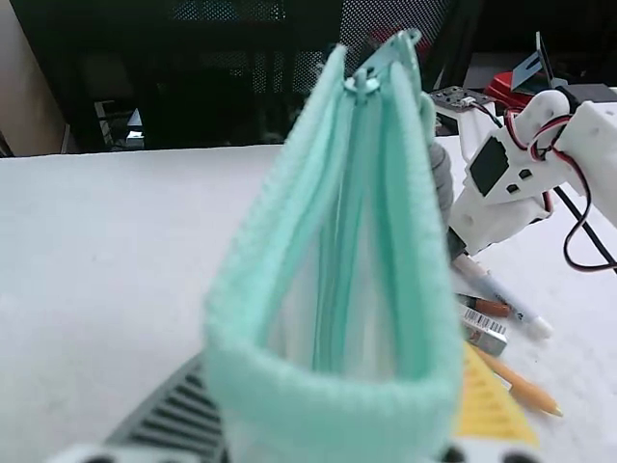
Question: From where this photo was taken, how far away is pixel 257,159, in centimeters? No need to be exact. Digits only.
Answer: 47

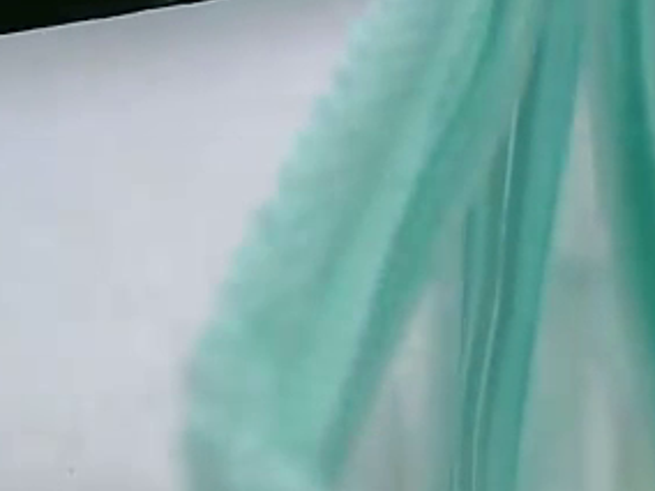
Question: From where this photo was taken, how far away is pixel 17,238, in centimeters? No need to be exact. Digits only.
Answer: 37

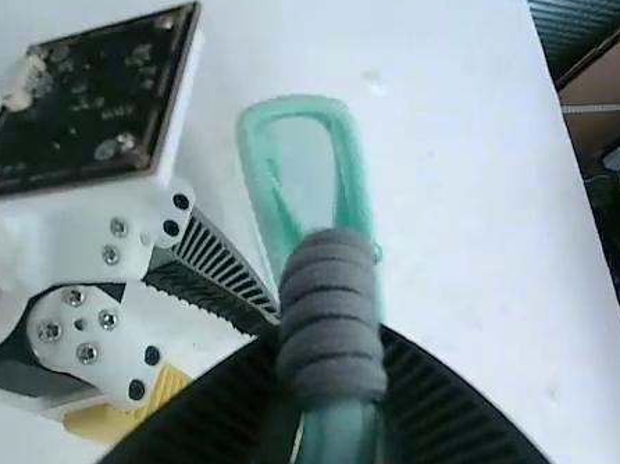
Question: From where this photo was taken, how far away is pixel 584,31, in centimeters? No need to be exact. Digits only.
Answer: 111

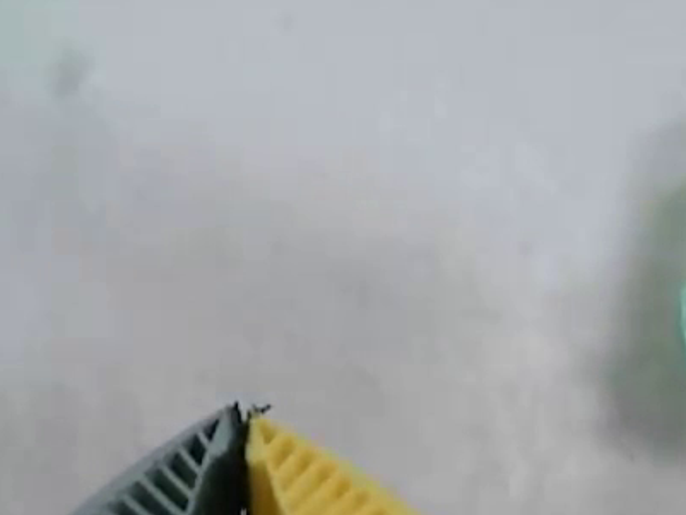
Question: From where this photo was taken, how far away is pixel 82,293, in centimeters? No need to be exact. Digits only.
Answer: 22

